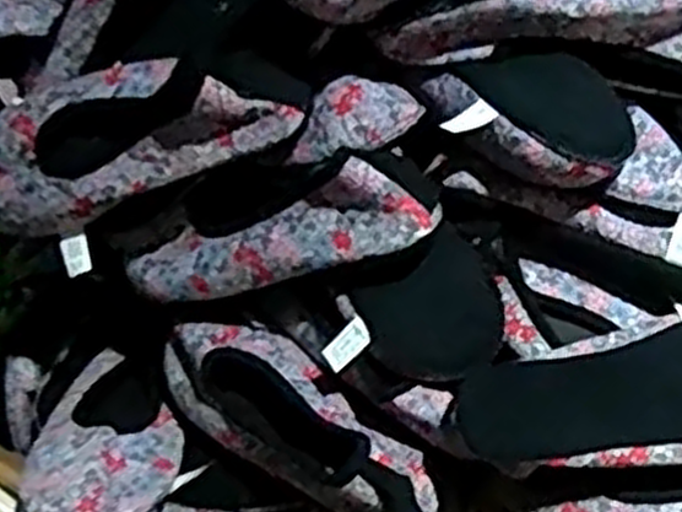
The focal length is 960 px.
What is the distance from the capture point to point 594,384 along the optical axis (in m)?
0.589

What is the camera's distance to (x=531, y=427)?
22.77 inches

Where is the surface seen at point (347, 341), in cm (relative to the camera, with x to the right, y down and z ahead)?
(1.0, 5.8, 64.6)

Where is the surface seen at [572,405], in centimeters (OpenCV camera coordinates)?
(14.7, 9.4, 58.3)

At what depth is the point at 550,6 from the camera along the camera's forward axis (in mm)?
628

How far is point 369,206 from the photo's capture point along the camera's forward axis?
2.034ft

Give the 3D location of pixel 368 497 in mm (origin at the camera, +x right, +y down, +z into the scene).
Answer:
(21, 151, 599)

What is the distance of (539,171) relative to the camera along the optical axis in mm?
619

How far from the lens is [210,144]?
0.652 meters

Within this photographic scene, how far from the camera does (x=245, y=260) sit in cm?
67.3

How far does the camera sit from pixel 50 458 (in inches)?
27.33

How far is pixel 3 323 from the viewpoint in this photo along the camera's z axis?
3.325 feet
